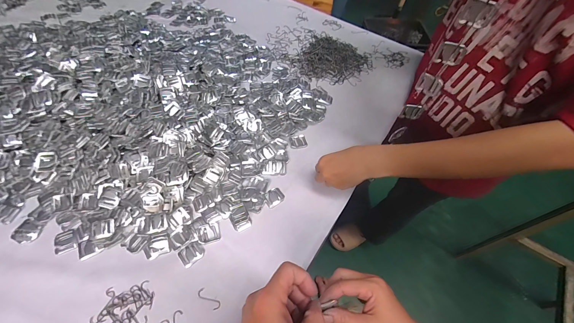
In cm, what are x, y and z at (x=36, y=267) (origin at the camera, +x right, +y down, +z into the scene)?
(-37.0, 15.6, 38.8)

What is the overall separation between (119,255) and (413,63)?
776mm

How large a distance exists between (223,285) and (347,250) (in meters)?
0.891

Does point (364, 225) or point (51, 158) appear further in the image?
point (364, 225)

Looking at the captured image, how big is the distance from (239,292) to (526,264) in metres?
1.384

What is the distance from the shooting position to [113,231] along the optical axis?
41.5cm

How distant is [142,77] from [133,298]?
0.398 m

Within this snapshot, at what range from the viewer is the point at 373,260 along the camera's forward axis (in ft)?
3.821

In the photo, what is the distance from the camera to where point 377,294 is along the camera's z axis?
0.947 ft

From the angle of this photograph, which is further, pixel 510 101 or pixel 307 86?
pixel 307 86

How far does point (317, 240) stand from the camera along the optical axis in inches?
17.05

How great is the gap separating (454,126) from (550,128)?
224mm

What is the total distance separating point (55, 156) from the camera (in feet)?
1.481

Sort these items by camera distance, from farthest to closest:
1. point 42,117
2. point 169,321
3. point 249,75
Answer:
point 249,75, point 42,117, point 169,321

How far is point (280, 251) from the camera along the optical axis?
0.426 metres

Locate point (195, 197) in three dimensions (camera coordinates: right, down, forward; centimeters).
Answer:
(-16.2, 6.3, 46.1)

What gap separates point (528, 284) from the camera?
114.4 centimetres

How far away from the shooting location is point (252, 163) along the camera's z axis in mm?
493

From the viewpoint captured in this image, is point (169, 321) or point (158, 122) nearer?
point (169, 321)

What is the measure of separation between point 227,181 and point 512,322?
1.363 metres

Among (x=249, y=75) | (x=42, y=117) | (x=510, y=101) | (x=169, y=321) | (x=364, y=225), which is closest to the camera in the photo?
(x=169, y=321)

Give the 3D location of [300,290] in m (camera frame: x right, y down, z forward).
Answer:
(0.014, 0.137, 0.279)

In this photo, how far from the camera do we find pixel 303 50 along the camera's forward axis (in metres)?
0.711
